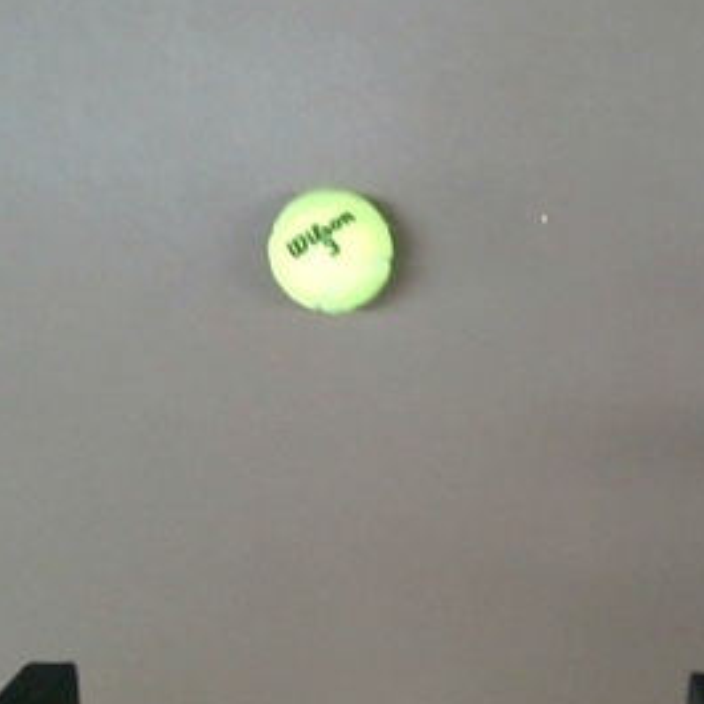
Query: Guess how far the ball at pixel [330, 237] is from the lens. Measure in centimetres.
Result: 56.0
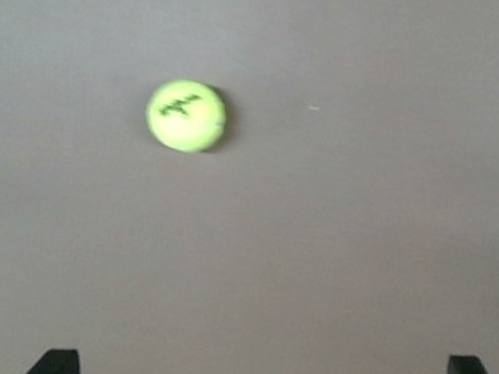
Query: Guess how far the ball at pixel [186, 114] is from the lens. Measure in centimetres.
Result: 58.5
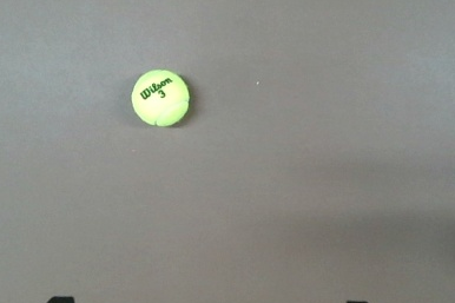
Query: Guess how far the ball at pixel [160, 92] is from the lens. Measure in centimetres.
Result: 53.6
